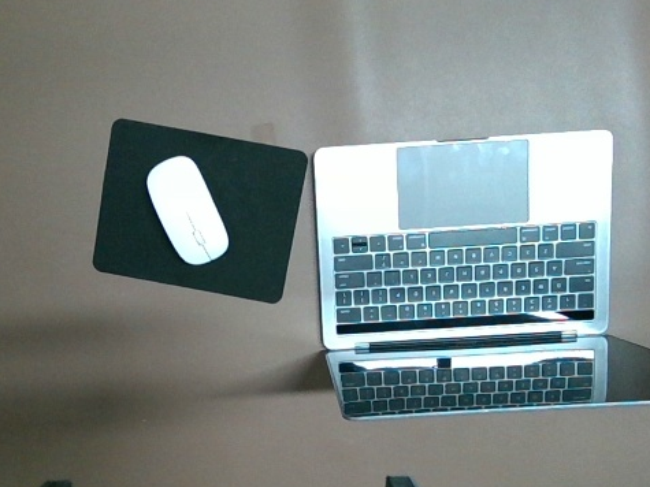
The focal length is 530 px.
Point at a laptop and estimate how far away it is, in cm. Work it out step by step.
Pixel: (467, 246)
Edge pixels: (320, 284), (610, 266)
Apparent size = sqrt((610 - 320)^2 + (284 - 266)^2) = 291 px
Actual size ≈ 30.1 cm
Depth = focal length * actual size / apparent size = 530 * 30.1 / 291 = 54.8 cm
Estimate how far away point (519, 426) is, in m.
0.57
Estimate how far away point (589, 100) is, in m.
0.53
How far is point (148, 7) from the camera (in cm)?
53.0
